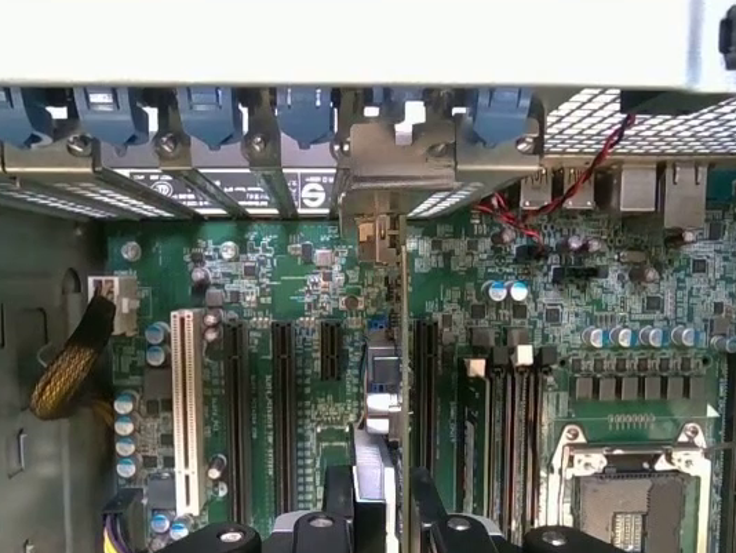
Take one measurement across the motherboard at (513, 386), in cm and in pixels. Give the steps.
Actual size ≈ 27.1 cm
Endpoints: (116, 403), (729, 378)
Size in the image = √((729 - 116)² + (403 - 378)²) = 614 px
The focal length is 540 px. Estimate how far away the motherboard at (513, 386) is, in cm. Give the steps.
Distance = focal length × actual size / size in the image = 540 × 27.1 / 614 = 23.8 cm
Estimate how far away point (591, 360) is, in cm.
24.0
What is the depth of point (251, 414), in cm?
23.7
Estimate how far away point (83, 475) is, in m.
0.220
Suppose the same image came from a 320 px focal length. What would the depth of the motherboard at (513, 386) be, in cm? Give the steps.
Distance = focal length × actual size / size in the image = 320 × 27.1 / 614 = 14.1 cm
